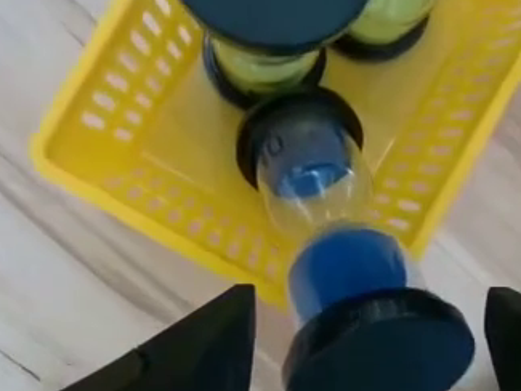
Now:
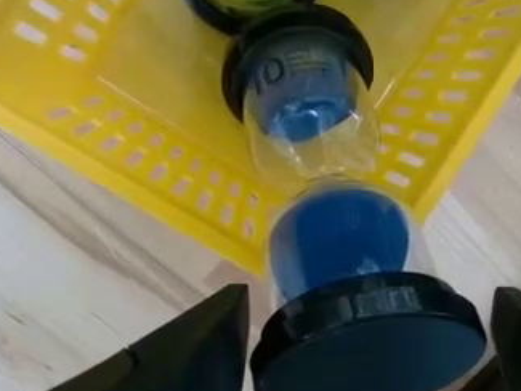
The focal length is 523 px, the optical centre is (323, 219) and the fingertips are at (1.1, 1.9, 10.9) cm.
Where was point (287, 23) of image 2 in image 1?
[289, 103]
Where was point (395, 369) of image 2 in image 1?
[394, 371]
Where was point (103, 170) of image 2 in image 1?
[151, 224]
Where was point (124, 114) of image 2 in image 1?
[163, 180]
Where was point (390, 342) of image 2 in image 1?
[386, 344]
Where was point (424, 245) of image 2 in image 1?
[421, 274]
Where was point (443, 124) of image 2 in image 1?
[432, 174]
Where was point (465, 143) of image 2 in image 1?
[450, 188]
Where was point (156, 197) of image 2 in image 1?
[194, 245]
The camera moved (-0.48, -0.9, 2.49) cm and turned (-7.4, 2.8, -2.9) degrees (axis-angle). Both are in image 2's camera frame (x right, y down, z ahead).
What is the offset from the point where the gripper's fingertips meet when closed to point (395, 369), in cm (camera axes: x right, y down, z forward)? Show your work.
In image 1: (394, 371)
Lens distortion: small
Without the rotation = (394, 371) rotated by (7.4, -2.8, 2.9) degrees = (361, 302)
Parallax in y = 302 − 369 = -67 px
Pixels from centre = 302 − 219 = 83 px
Depth = (focal length × move down − pixels from centre × move ahead) ÷ parallax = (523 × (-0.9) − 83 × 2.49) ÷ (-67) = (-470.7 − 206.67) ÷ (-67) = -677.37 ÷ (-67) = 10.1 cm
Right of the camera = (x − centre x) × depth ÷ focal length = (395 − 323) × 10.1 ÷ 523 = 1.4 cm
Down from the camera = (y − centre y) × depth ÷ focal length = (369 − 219) × 10.1 ÷ 523 = 2.9 cm
Offset = (right, down, depth) − fingertips = (1.4, 2.9, 10.1) − (1.1, 1.9, 10.9) = (0.3, 1.0, -0.8) cm
Between the fingers? yes
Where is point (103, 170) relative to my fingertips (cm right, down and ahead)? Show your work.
In image 1: (151, 224)
Lens distortion: small
Without the rotation = (151, 224) rotated by (7.4, -2.8, 2.9) degrees = (122, 146)
Parallax in y = 146 − 170 = -24 px
Pixels from centre = 146 − 219 = -73 px
Depth = (focal length × move down − pixels from centre × move ahead) ÷ parallax = (523 × (-0.9) − (-73) × 2.49) ÷ (-24) = (-470.7 − (-181.77)) ÷ (-24) = -288.93 ÷ (-24) = 12.0 cm
Right of the camera = (x − centre x) × depth ÷ focal length = (103 − 323) × 12.0 ÷ 523 = -5.0 cm
Down from the camera = (y − centre y) × depth ÷ focal length = (170 − 219) × 12.0 ÷ 523 = -1.1 cm
Offset = (right, down, depth) − fingertips = (-5.0, -1.1, 12.0) − (1.1, 1.9, 10.9) = (-6.1, -3.0, 1.1) cm
Between the fingers? no
